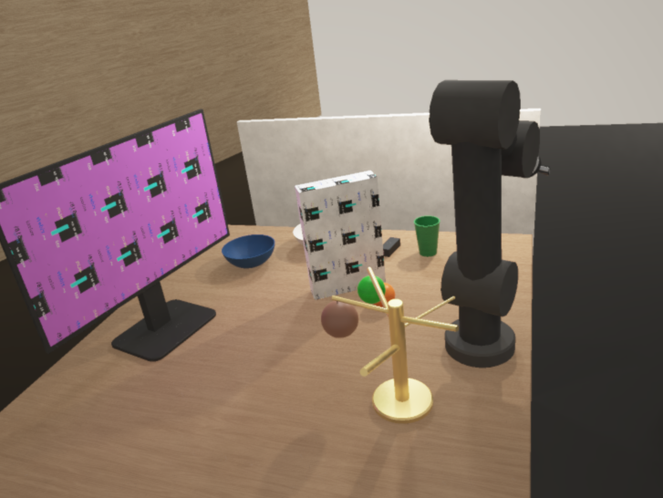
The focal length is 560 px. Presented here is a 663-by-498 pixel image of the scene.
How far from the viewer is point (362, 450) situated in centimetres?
96.5

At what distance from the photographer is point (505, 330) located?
116.2cm

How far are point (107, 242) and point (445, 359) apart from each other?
0.76m

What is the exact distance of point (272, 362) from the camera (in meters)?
1.21

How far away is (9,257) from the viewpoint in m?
1.01

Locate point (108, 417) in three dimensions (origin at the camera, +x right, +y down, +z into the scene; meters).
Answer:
(-0.447, 0.337, 1.112)

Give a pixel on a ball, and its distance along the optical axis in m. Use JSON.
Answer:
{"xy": [369, 290], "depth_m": 1.091}

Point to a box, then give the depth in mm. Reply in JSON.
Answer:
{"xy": [390, 246], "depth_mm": 1581}

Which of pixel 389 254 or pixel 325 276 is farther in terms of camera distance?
pixel 389 254

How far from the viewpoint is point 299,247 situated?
169.9 cm

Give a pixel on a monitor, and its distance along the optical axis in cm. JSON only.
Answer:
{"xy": [114, 234], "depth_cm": 119.8}

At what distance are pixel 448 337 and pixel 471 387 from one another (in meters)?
0.12

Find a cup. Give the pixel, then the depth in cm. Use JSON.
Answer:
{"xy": [427, 234], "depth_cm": 151.5}

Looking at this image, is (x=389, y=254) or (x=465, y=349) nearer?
(x=465, y=349)

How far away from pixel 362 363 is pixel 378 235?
352mm

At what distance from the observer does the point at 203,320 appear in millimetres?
1373

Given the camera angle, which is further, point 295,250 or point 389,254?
point 295,250

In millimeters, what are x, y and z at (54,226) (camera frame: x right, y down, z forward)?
(-539, -43, 1076)

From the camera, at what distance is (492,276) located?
104.4 centimetres

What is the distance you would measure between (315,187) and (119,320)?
621 mm

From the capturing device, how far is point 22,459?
40.72 inches
